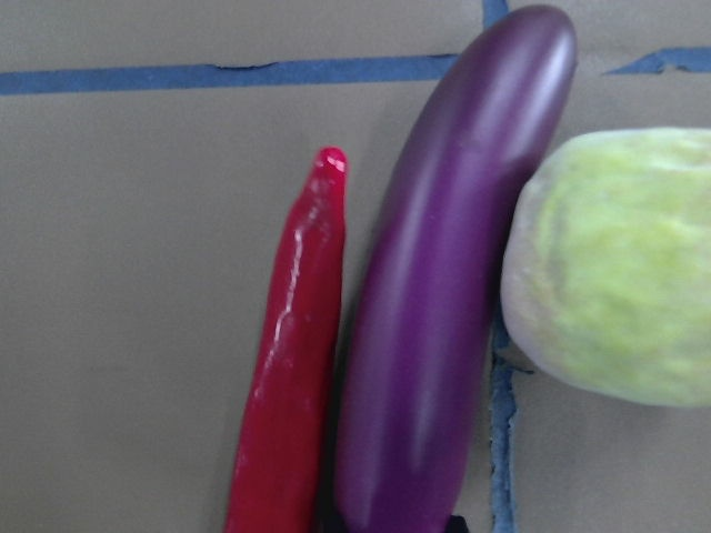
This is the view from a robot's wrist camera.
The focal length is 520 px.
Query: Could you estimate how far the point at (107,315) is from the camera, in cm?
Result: 20cm
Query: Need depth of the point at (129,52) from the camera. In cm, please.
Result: 21cm
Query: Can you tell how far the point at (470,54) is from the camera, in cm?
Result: 16cm
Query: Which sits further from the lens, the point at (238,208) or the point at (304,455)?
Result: The point at (238,208)
